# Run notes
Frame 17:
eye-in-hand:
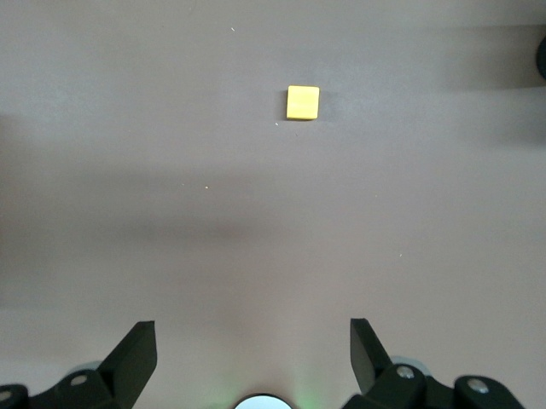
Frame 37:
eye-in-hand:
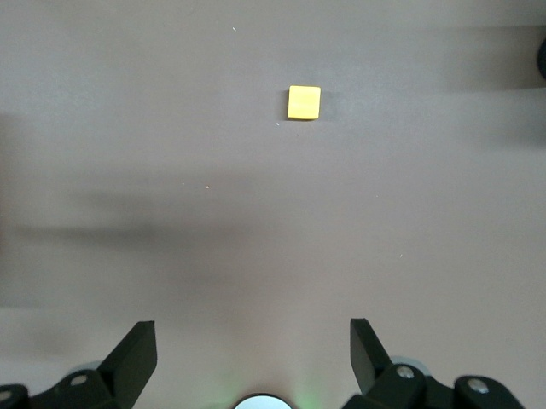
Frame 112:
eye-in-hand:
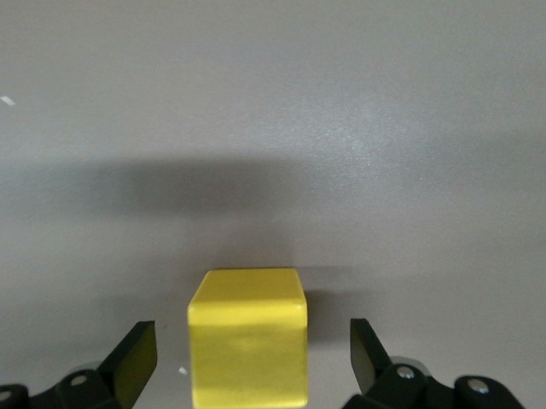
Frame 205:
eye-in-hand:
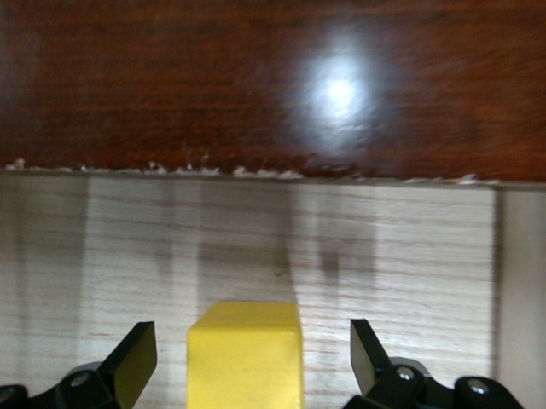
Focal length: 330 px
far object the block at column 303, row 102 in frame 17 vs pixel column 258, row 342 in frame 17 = pixel column 258, row 342 in frame 17
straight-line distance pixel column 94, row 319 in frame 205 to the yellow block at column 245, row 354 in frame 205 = 10.6 centimeters
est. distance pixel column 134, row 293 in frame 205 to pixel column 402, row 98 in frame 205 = 17.0 centimeters
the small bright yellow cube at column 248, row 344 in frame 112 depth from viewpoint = 13.8 centimeters
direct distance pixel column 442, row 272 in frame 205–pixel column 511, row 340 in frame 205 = 4.9 centimeters
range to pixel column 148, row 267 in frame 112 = 17.8 centimeters
